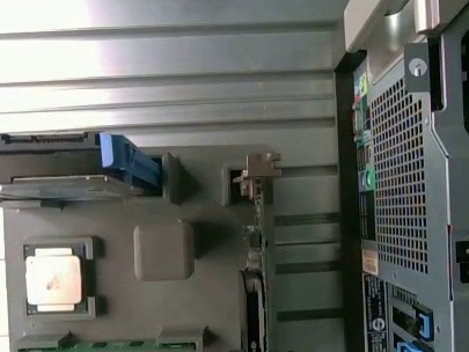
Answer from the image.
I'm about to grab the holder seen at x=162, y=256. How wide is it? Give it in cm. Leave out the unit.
3

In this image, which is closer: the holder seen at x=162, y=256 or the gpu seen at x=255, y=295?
holder

